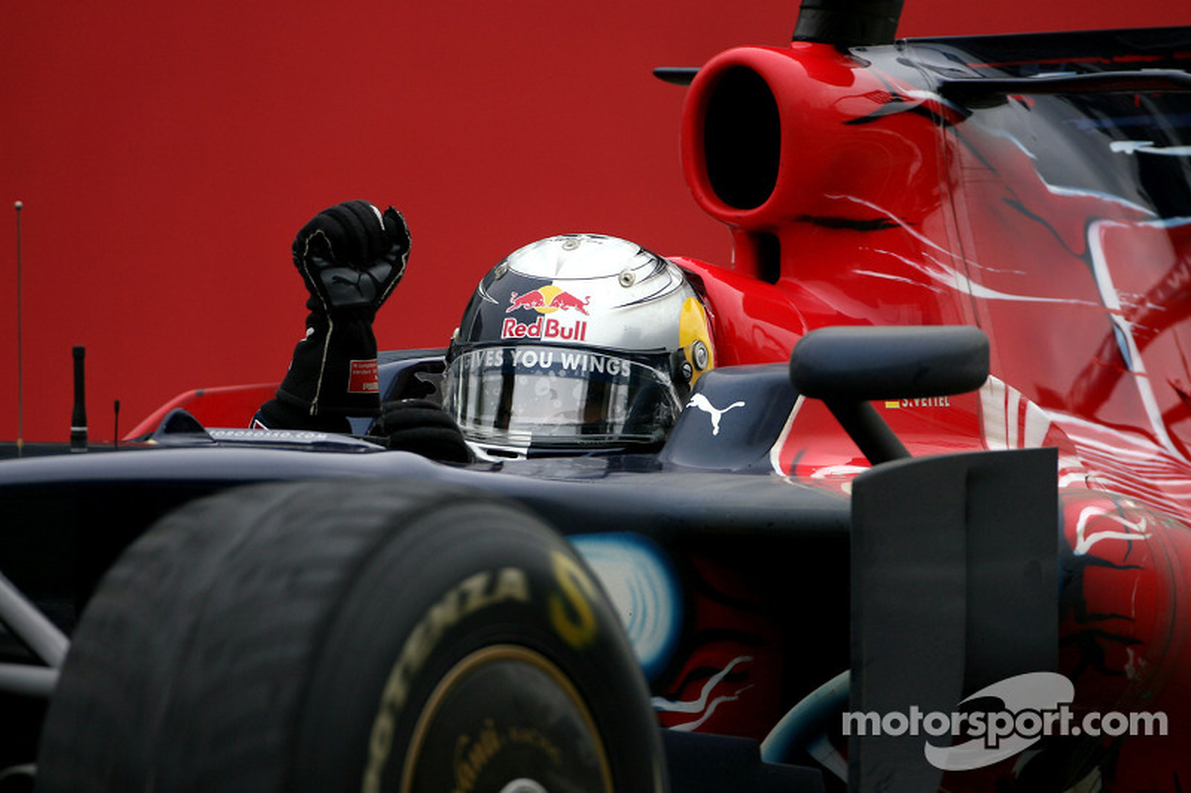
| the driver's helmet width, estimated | 0.8 feet |
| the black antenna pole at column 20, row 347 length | 0.7 feet |
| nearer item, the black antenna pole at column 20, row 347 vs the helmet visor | the black antenna pole |
